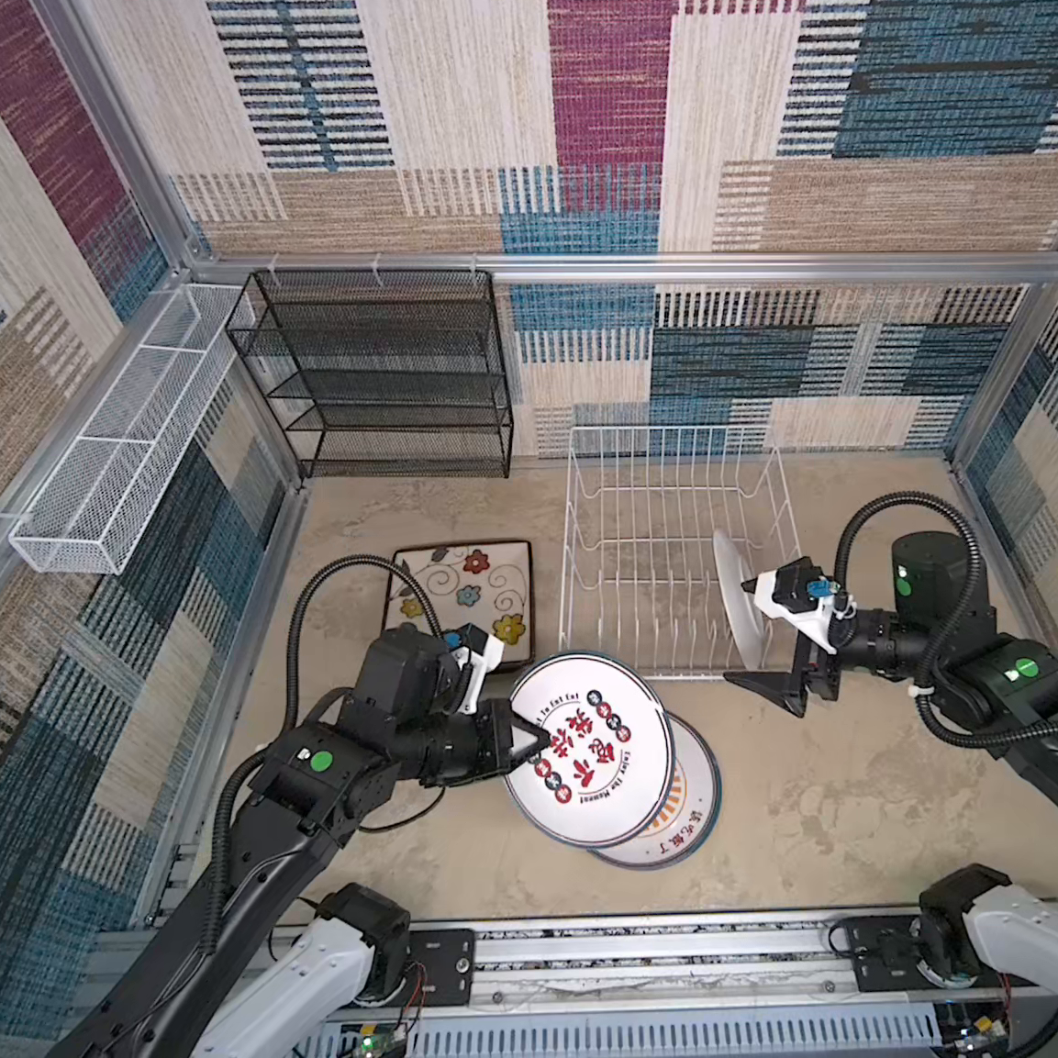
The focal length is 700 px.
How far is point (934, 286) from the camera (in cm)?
102.1
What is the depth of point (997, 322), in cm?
106.4
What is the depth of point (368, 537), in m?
1.137
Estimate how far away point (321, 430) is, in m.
1.164
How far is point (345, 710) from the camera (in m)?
0.561
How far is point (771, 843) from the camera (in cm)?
83.2
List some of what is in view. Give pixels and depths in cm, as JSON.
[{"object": "black mesh shelf rack", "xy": [368, 373], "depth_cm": 111.7}]
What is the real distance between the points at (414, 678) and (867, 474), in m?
0.933
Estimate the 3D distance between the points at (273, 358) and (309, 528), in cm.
27.8
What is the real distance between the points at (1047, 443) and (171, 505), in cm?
124.1
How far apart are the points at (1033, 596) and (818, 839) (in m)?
0.544
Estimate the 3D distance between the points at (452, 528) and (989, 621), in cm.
80.8
